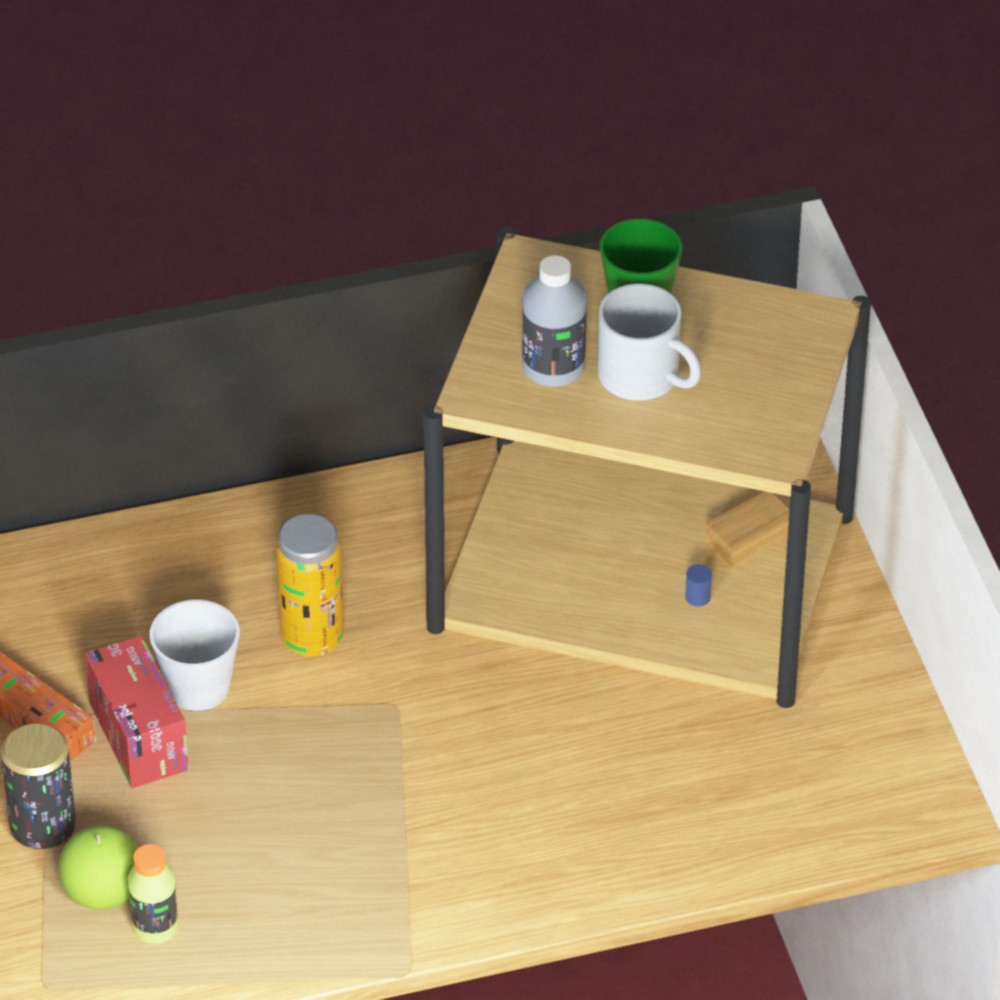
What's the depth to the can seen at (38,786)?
That's 453 cm.
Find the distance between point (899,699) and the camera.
Estimated at 475 cm.
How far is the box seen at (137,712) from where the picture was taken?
Close to 463 cm.
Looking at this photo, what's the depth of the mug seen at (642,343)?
The mug seen at (642,343) sits about 454 cm away.
